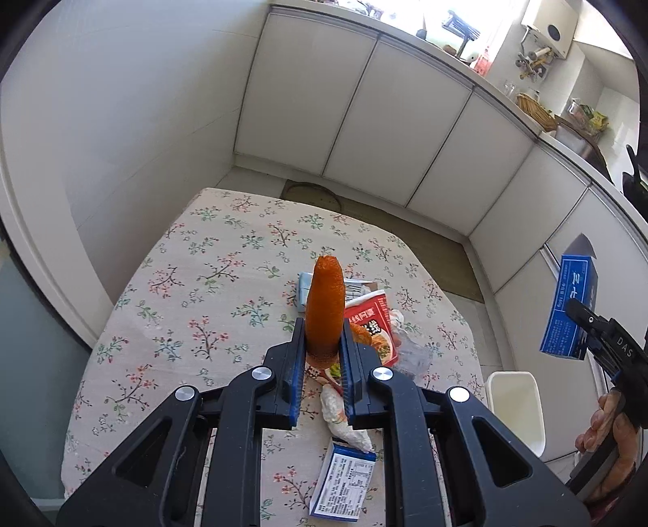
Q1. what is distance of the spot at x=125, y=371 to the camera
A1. That's 0.206 m.

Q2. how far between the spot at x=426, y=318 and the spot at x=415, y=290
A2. ~0.066 m

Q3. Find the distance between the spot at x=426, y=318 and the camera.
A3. Somewhere near 0.423 m.

